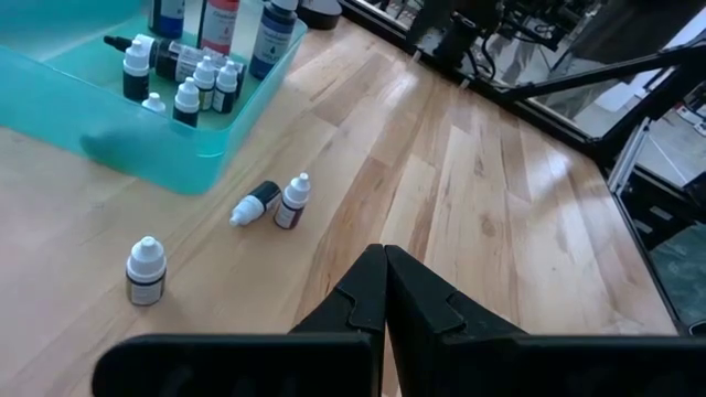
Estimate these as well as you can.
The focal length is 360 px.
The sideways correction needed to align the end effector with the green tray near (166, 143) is 13.6 cm to the left.
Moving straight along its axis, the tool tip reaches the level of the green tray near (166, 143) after 13.6 cm.
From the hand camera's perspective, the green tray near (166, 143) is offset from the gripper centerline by 1.2 cm up.
